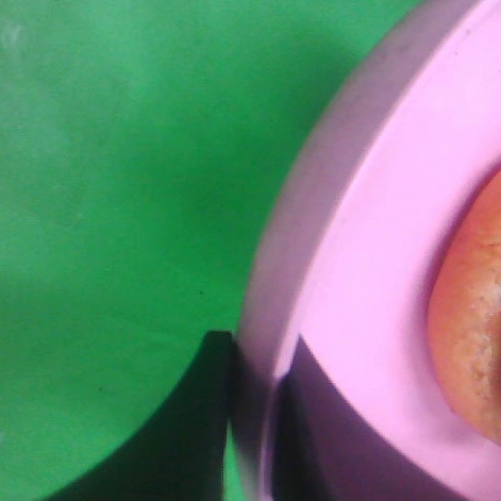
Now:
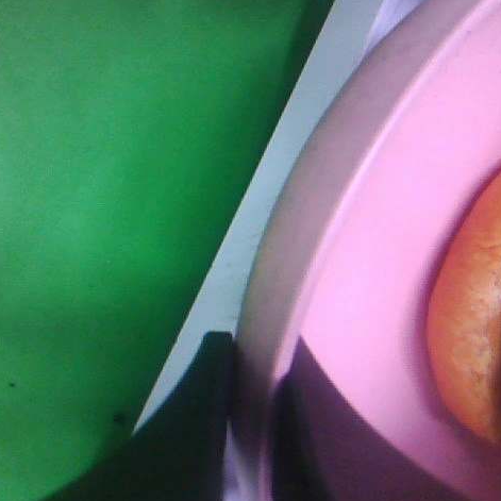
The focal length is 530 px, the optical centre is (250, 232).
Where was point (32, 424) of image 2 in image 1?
hidden
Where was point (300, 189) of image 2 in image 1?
moved
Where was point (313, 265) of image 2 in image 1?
moved
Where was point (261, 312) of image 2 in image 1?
moved
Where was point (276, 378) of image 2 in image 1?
moved
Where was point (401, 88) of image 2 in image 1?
moved
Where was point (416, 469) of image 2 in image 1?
on the gripper
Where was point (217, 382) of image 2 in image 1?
on the gripper
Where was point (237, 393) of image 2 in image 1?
on the gripper
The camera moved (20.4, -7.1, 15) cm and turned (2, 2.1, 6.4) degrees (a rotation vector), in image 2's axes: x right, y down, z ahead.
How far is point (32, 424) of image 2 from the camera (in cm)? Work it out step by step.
Same point in image 1: hidden, so can't triangulate
Depth ≈ 21.2 cm
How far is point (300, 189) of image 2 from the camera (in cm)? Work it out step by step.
Same point in image 1: it moved, so can't triangulate
Depth ≈ 9.8 cm
